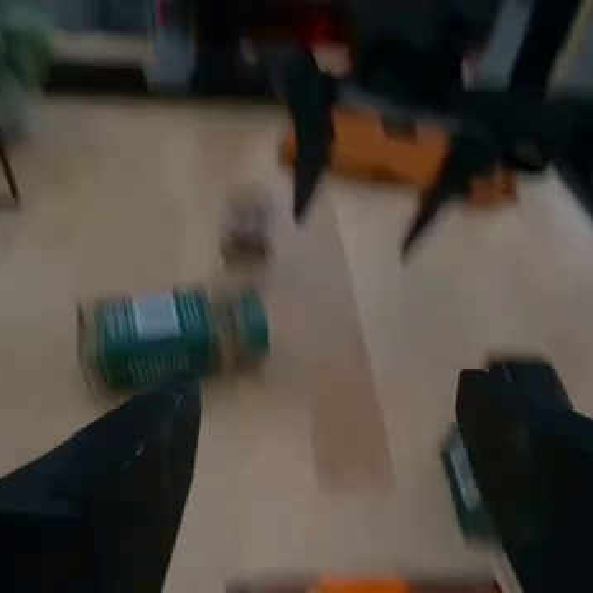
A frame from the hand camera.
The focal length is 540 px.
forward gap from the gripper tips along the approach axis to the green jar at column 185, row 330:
7.1 inches
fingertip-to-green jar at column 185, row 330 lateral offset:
left by 2.6 inches
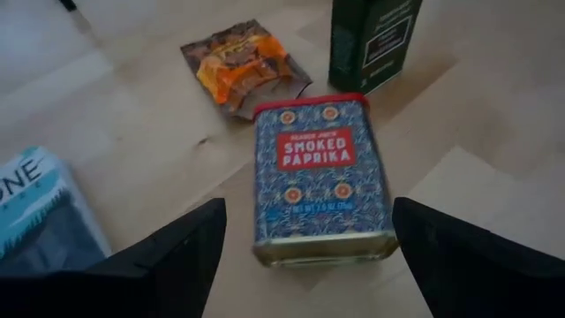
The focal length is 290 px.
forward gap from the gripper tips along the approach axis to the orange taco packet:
4.9 inches
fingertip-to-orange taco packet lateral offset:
left by 1.4 inches
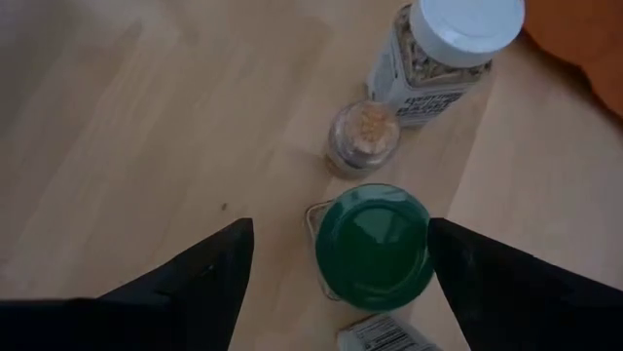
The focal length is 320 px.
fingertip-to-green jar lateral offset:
right by 0.4 inches
